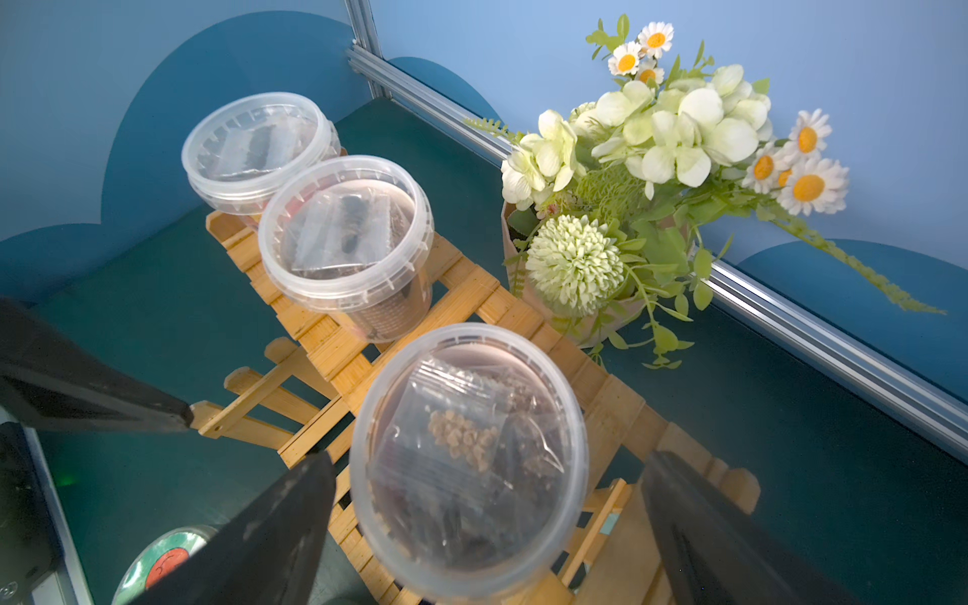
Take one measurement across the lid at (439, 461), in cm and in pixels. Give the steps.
Actual size ≈ 6.5 cm
Edge pixels: (350, 464), (587, 457)
Apparent size = √((587 − 350)² + (464 − 457)²) = 237 px
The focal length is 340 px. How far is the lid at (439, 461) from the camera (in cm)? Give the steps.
Depth = focal length × actual size ÷ apparent size = 340 × 6.5 ÷ 237 = 9.3 cm
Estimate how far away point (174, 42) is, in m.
0.494
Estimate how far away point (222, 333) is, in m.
0.487
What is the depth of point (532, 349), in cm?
10.9
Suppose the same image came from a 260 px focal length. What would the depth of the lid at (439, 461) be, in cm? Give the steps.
Depth = focal length × actual size ÷ apparent size = 260 × 6.5 ÷ 237 = 7.1 cm
